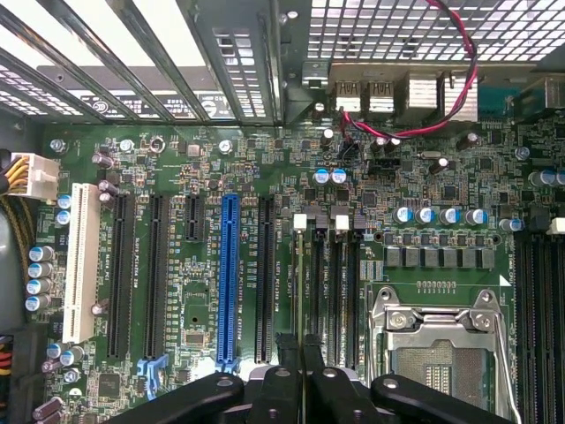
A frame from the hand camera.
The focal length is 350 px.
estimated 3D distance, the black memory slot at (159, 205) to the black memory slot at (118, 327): 0.072 m
